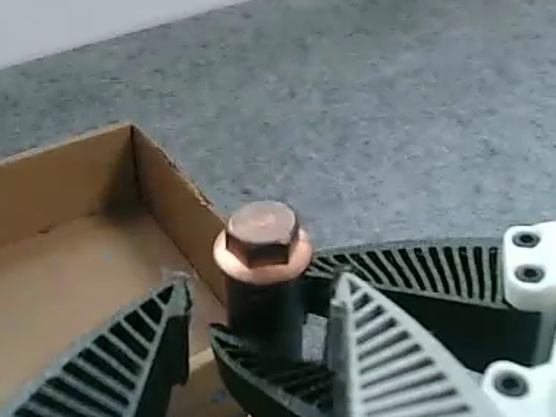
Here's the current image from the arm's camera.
Prompt: The point at (161, 319) is how far from the camera?
A) 2 inches
B) 4 inches
C) 10 inches
Response: B

Prompt: how far away is the point at (411, 74) from the camera in this shot
A) 19 inches
B) 42 inches
Response: A

Prompt: Determine whether the point at (312, 139) is positioned at a distance of less than 10 inches from the camera.
A) Yes
B) No
Response: B

